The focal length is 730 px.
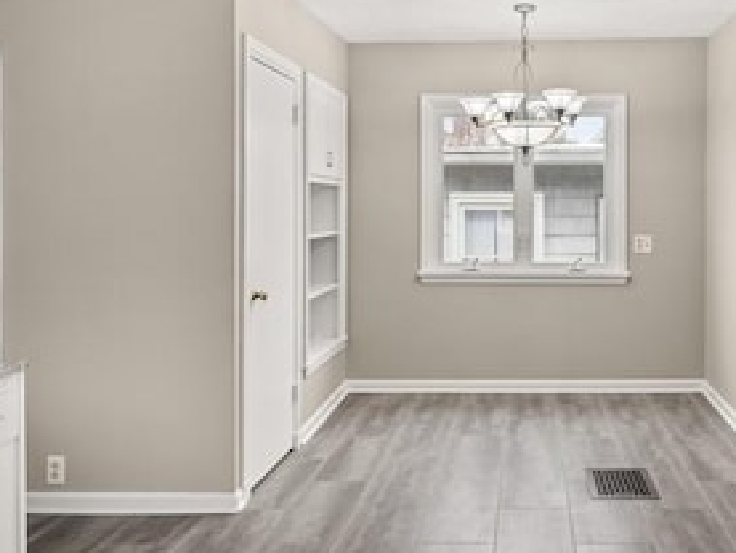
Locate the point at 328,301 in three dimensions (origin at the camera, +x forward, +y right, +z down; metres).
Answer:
(5.45, -0.24, 0.16)

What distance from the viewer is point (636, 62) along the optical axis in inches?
195

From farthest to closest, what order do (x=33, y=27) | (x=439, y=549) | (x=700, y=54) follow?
1. (x=700, y=54)
2. (x=33, y=27)
3. (x=439, y=549)

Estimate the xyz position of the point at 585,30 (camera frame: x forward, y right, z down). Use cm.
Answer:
(472, 151, -171)

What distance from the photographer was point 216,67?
352 cm

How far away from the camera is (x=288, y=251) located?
4.32 meters

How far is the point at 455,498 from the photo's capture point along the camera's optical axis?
3.57m

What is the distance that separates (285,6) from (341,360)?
2533 millimetres

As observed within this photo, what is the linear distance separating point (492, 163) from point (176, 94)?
265 cm

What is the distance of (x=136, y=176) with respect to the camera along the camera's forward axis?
3.63 meters

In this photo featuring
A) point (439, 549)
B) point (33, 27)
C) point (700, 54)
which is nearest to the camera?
point (439, 549)

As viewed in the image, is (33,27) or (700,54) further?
(700,54)

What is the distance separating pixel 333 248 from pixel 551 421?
6.63 ft

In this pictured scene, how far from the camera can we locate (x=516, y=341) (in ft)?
17.6

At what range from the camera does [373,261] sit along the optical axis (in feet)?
18.2

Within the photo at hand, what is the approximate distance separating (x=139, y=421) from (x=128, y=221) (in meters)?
0.92

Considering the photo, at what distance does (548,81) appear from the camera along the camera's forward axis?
16.9 feet

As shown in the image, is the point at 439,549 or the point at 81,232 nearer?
the point at 439,549

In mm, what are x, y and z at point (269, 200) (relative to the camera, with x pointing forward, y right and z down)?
(4002, -481, -415)

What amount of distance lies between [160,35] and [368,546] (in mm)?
2454

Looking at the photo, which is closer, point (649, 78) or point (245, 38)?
point (245, 38)

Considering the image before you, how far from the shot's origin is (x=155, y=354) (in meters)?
3.69

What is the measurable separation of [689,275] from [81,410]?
12.7 feet
